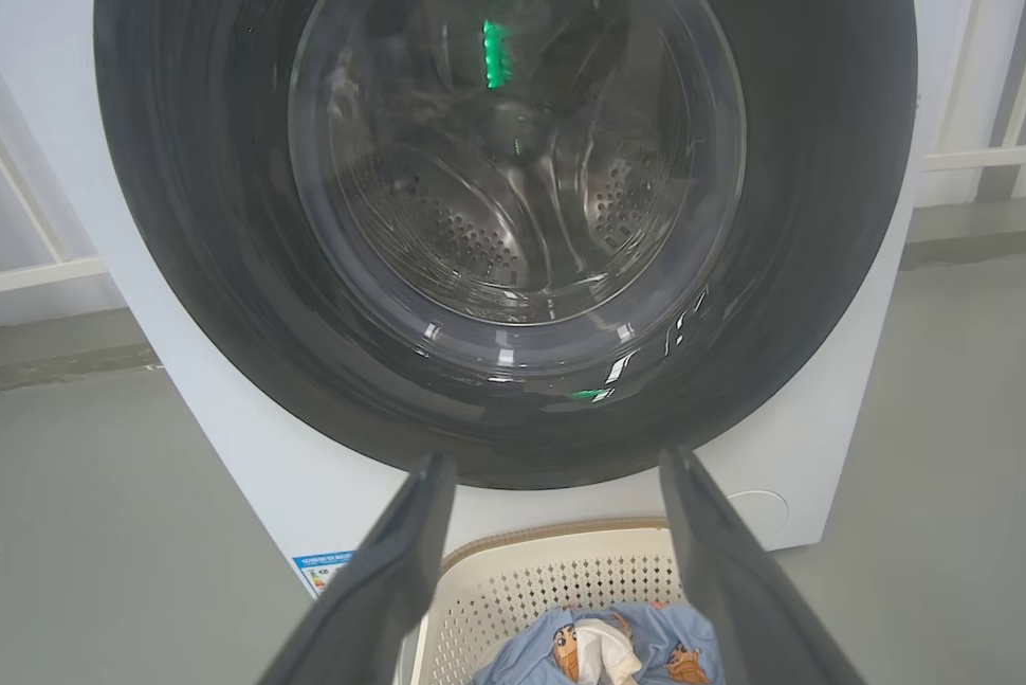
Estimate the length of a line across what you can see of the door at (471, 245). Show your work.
Actual span ≈ 46.2 cm
Opposite edges: (147, 245), (879, 245)
Span in the image = 879 − 147 = 732 px
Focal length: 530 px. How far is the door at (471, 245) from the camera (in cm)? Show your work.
Distance = focal length × actual span / span in the image = 530 × 46.2 / 732 = 33.5 cm
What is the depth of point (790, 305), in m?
0.37
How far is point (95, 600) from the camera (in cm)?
64.1
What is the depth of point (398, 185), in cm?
37.4
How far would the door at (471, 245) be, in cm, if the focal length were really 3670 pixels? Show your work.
Distance = focal length × actual span / span in the image = 3670 × 46.2 / 732 = 231.6 cm
